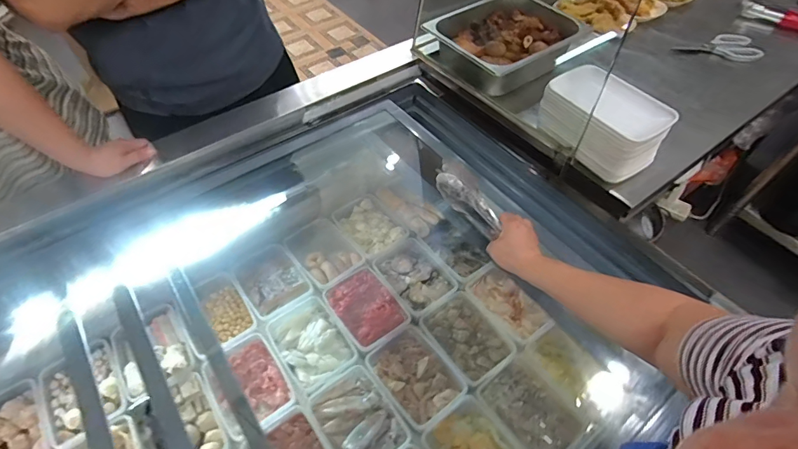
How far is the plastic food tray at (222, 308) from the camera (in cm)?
89.8
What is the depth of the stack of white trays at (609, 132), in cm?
79.6
